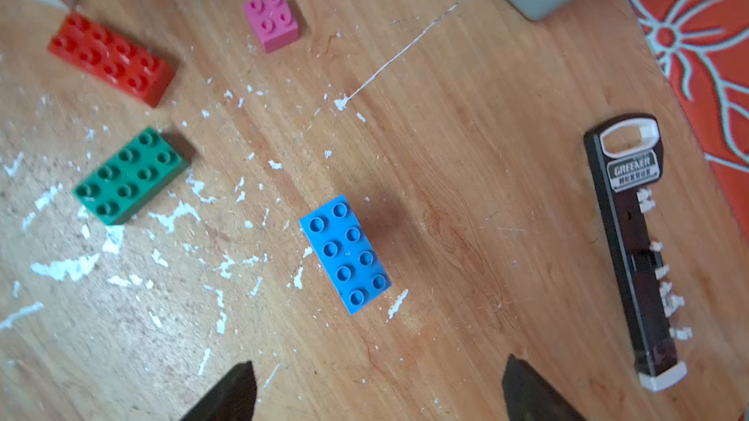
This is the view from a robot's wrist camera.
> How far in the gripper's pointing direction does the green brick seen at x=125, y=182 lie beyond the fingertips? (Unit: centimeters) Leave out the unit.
13.4
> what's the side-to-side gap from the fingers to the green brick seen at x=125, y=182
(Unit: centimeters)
left by 17.8
